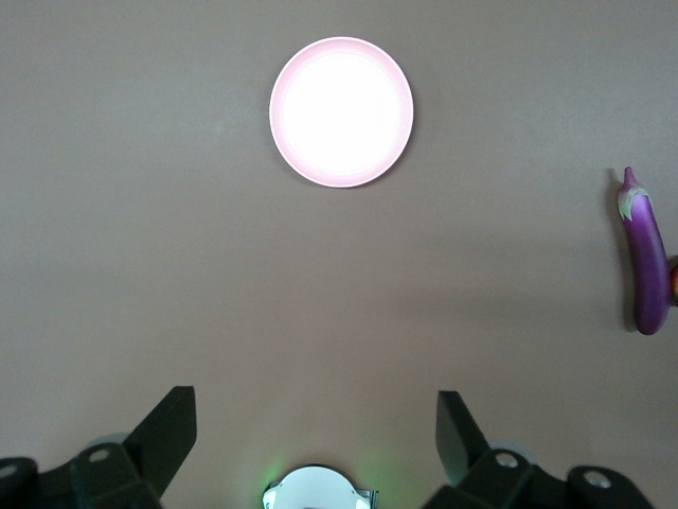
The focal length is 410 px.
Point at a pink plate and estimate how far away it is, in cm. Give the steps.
Pixel: (342, 110)
Edges: (290, 60), (392, 163)
Apparent size = sqrt((392 - 290)**2 + (163 - 60)**2) = 145 px
Real size ~ 19.7 cm
Distance from the camera = focal length * real size / apparent size = 410 * 19.7 / 145 = 55.7 cm
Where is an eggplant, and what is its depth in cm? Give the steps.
Pixel: (653, 297)
Edges: (635, 178), (657, 331)
Apparent size = sqrt((657 - 635)**2 + (331 - 178)**2) = 155 px
Real size ~ 23.2 cm
Distance from the camera = focal length * real size / apparent size = 410 * 23.2 / 155 = 61.4 cm
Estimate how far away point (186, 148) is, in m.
0.609
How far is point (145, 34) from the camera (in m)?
0.578
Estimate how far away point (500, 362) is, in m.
0.652
